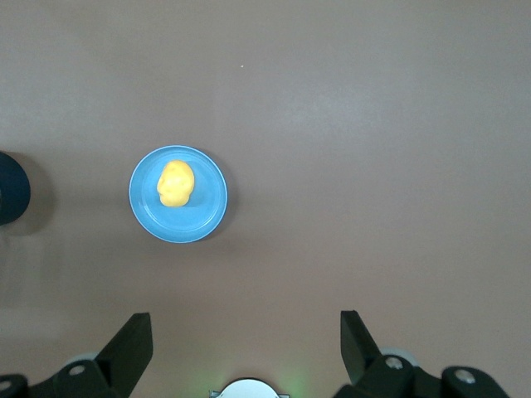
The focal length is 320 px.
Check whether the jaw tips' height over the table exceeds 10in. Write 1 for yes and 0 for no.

1.

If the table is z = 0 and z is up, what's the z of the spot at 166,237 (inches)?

Approximately 0.6in.

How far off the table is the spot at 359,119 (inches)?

Approximately 0.0in.

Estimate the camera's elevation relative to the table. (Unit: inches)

Approximately 25.7in.

